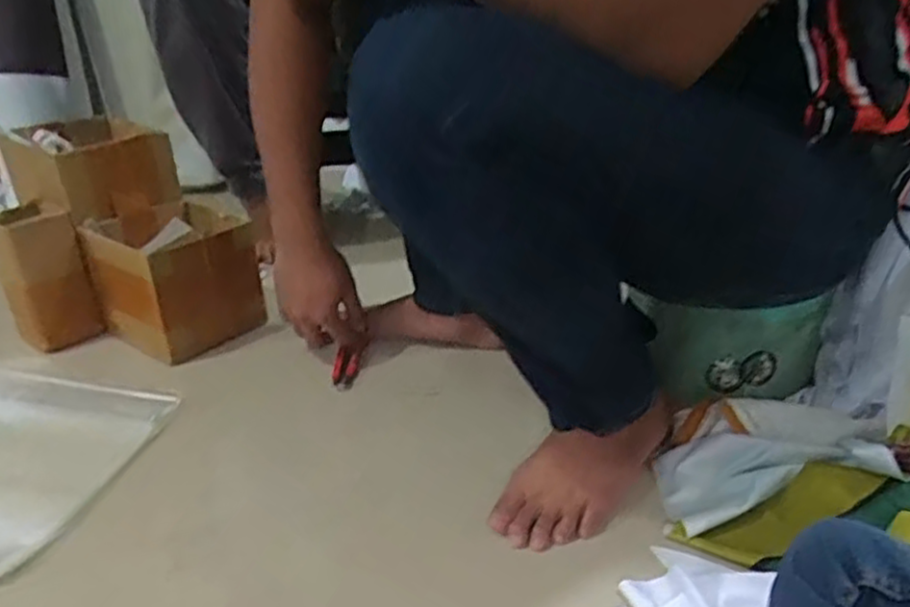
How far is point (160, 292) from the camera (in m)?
0.903
